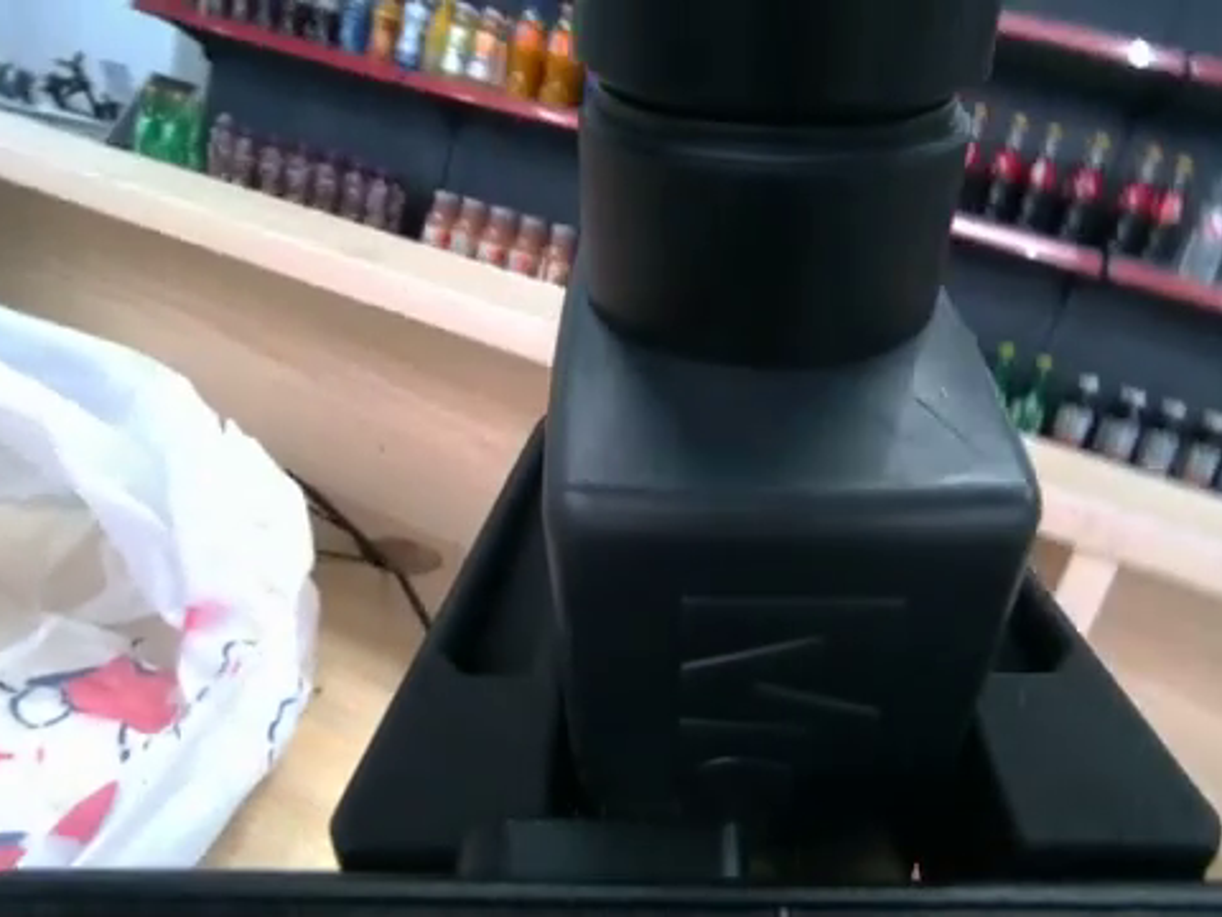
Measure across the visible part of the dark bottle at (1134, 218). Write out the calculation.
True span ≈ 20.9 cm
Edge pixels: (1129, 254), (1144, 153)
Span in pixels = sqrt((1144 - 1129)^2 + (254 - 153)^2) = 102 px
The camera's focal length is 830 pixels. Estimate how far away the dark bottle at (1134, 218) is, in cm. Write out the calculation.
Depth = focal length * true span / span in pixels = 830 * 20.9 / 102 = 170.1 cm
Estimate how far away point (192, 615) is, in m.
0.334
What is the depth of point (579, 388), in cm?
6.4
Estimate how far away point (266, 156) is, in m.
1.795
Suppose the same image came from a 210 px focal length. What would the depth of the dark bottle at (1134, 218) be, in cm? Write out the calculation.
Depth = focal length * true span / span in pixels = 210 * 20.9 / 102 = 43.0 cm
